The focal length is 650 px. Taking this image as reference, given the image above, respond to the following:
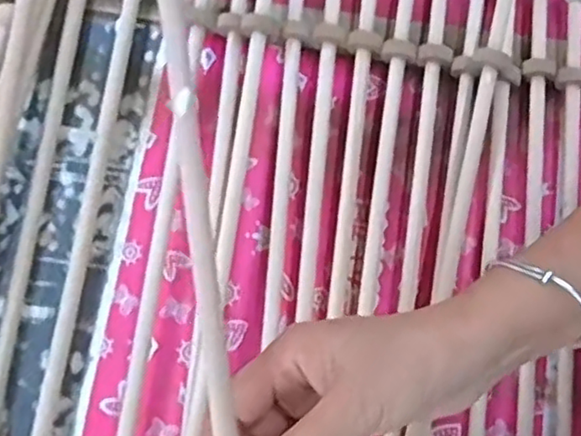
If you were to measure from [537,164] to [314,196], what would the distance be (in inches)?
6.22

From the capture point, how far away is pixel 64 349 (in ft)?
1.51

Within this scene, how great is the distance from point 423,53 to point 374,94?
0.05 m

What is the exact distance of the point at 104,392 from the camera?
1.494 feet

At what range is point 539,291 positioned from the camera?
0.30m

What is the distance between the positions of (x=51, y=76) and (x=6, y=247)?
11.9 centimetres

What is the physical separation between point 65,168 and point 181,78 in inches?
7.99

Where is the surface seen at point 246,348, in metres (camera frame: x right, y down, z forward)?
(-0.024, 0.082, 0.441)

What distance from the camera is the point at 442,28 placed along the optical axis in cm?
44.2

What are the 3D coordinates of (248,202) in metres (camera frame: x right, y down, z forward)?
(-0.025, -0.012, 0.456)

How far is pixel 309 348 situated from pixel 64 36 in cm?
30.4

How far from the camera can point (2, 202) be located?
47.9 centimetres

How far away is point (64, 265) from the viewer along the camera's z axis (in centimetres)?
46.9

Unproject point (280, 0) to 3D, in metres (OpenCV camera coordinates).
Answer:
(-0.006, -0.161, 0.474)

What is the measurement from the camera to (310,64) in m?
0.47

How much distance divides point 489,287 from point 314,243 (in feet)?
0.51

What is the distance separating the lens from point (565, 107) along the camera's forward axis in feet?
1.39

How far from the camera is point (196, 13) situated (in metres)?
0.46
